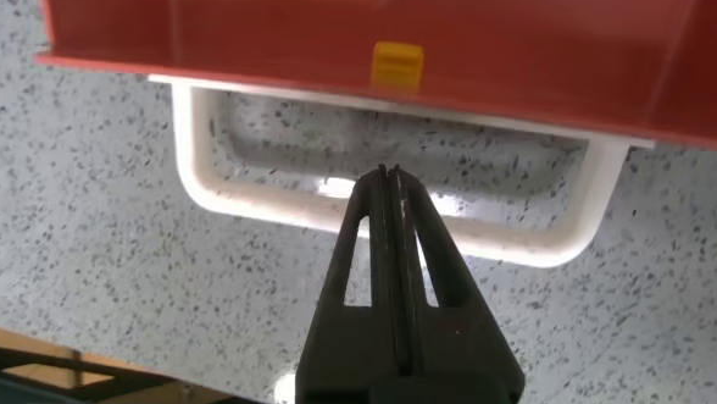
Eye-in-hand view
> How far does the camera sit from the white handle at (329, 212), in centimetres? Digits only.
16.4
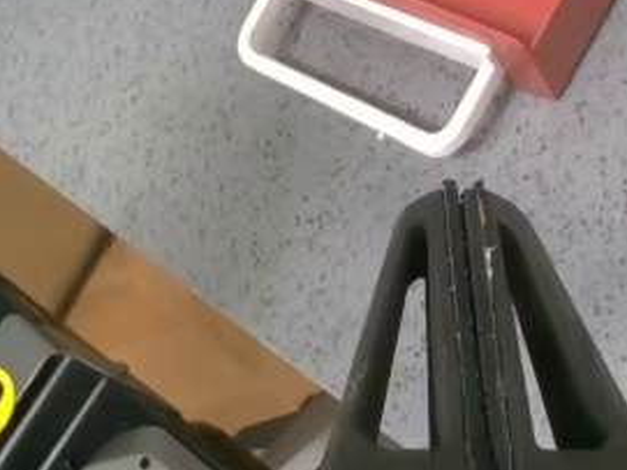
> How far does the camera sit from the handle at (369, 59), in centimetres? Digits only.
42.0
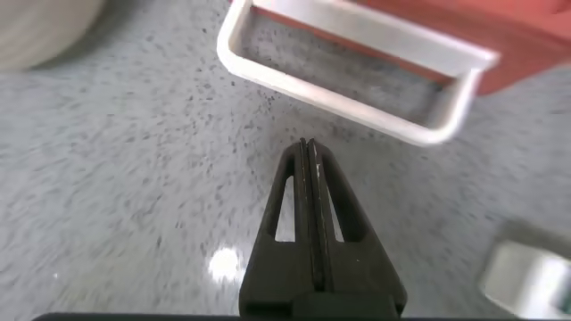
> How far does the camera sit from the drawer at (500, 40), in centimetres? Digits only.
14.0
